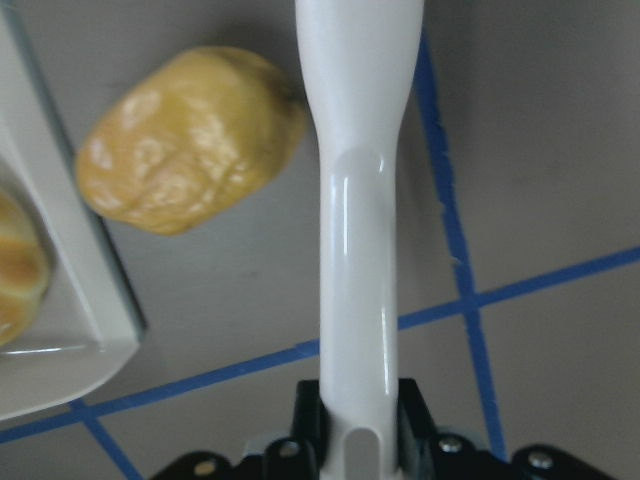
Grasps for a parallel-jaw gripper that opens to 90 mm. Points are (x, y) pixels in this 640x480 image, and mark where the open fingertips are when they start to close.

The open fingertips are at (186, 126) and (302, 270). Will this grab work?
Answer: No

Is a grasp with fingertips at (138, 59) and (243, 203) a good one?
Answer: Yes

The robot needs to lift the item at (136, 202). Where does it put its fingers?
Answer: [[129, 52], [248, 210]]

